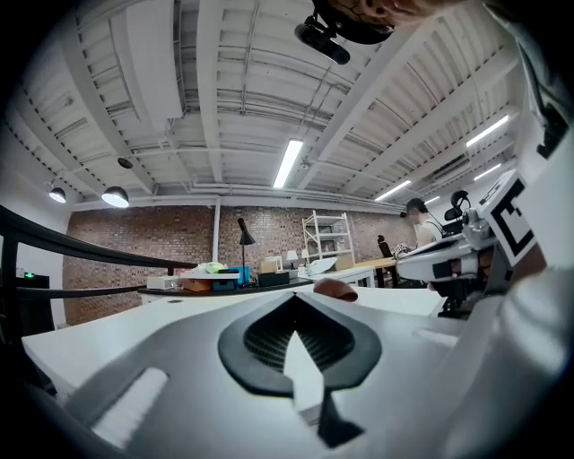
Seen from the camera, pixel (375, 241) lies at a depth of three hundred ninety-two centimetres.
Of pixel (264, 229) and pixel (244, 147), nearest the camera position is pixel (244, 147).
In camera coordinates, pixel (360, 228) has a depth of three hundred eighty-eight centimetres.
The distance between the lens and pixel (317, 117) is one hundred seventy-three centimetres.
